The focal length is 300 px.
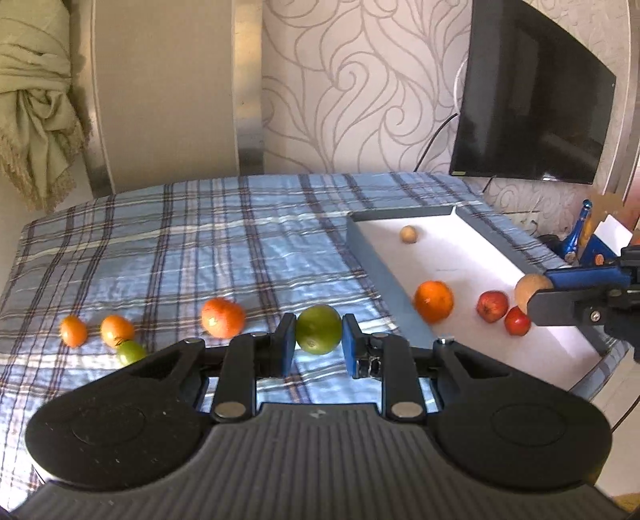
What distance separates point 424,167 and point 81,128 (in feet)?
2.685

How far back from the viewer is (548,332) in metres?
0.247

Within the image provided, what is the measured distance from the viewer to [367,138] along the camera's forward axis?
2.197ft

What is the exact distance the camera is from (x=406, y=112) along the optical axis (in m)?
0.652

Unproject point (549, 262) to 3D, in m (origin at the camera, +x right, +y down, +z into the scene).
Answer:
(0.362, 0.017, 0.369)

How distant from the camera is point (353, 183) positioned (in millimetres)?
536

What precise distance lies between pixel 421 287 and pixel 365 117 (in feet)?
1.664

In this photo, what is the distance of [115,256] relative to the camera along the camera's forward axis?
13.48 inches

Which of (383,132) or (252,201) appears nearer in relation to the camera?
(252,201)

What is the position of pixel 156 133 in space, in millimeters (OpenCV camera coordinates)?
(-321, -233, 494)

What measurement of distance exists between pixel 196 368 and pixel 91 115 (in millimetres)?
614

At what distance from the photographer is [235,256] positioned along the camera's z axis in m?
0.355

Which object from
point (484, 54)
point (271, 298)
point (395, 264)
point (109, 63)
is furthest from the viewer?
point (484, 54)

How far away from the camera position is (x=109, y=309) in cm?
26.6

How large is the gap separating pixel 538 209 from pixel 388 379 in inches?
50.31

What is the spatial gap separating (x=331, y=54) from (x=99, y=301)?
609mm

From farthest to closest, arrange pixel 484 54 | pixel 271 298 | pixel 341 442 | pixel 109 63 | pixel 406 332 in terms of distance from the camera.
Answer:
1. pixel 484 54
2. pixel 109 63
3. pixel 271 298
4. pixel 406 332
5. pixel 341 442

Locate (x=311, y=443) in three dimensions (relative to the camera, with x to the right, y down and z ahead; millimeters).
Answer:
(-2, 37, 49)

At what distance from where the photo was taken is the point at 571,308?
100 millimetres

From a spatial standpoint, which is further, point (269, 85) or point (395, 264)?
point (269, 85)

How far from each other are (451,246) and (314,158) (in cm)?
40.2

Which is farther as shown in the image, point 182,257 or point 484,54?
point 484,54

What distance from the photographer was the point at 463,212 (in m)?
0.392
